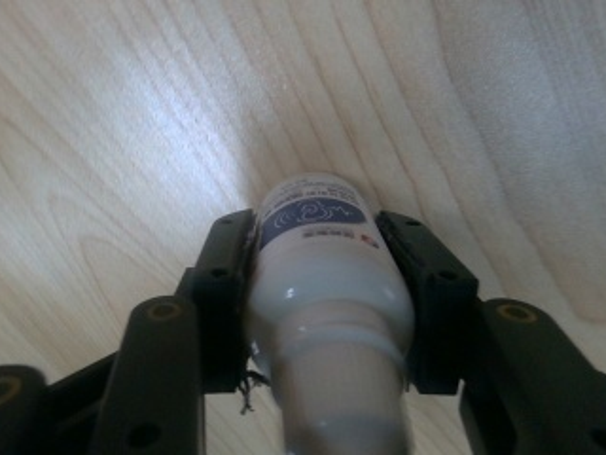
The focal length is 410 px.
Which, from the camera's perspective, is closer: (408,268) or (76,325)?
(408,268)

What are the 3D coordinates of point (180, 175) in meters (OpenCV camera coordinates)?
(-0.034, -0.015, 0.114)

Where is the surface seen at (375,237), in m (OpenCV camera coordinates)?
(0.014, 0.002, 0.081)

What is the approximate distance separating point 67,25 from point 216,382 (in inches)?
3.67

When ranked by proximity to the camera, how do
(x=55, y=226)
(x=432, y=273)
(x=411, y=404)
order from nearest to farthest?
(x=432, y=273) → (x=55, y=226) → (x=411, y=404)

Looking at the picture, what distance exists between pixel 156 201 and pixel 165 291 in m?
0.030

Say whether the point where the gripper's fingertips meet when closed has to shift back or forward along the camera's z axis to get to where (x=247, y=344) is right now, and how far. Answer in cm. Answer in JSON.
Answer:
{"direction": "back", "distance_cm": 3.7}

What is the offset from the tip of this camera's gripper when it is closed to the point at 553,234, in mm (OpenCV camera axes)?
(69, -5, 6)

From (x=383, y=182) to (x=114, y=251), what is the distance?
3.26 inches

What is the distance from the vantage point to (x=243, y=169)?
0.113 meters

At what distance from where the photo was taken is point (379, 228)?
0.107 meters

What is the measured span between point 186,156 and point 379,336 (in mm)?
74

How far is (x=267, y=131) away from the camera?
0.109m

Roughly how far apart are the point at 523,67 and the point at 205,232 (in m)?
0.093

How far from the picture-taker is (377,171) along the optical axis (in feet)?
0.369

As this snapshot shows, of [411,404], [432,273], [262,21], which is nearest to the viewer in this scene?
[432,273]

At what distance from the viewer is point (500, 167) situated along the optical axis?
11.1 centimetres

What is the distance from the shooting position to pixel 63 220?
12.0cm

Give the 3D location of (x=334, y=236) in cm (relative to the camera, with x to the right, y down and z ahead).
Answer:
(0.5, 0.2, 7.5)

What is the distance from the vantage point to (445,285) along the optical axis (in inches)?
2.91

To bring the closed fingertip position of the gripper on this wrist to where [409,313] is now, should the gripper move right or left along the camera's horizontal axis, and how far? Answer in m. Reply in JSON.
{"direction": "right", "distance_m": 0.018}

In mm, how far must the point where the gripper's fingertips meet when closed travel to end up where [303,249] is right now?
40

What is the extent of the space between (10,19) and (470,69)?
115 mm

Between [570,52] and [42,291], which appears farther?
[42,291]

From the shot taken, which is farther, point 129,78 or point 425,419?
point 425,419

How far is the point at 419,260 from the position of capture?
79 millimetres

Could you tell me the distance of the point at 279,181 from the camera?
11.4 cm
